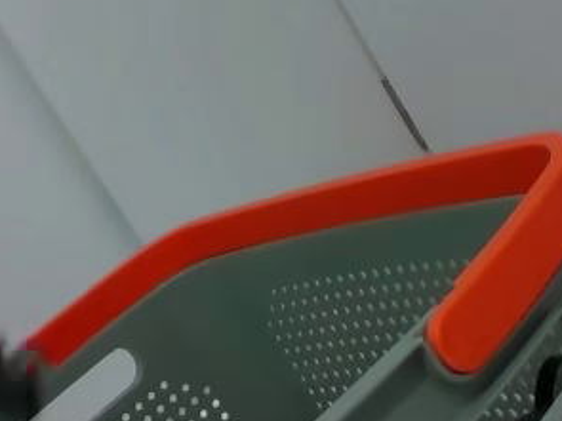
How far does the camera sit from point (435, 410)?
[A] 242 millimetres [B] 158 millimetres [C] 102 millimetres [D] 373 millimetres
[D] 373 millimetres
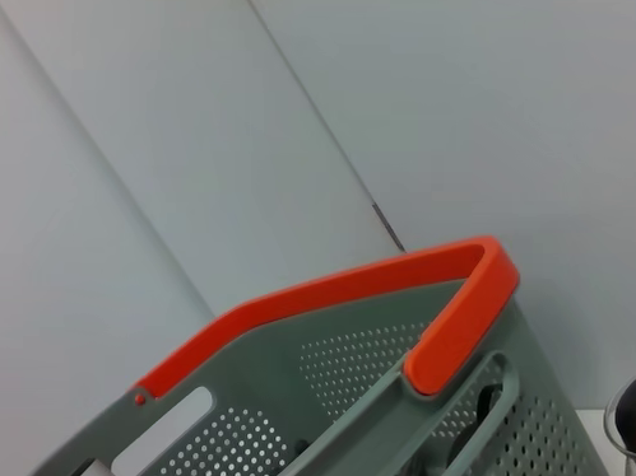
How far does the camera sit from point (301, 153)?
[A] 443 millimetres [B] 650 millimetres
[B] 650 millimetres
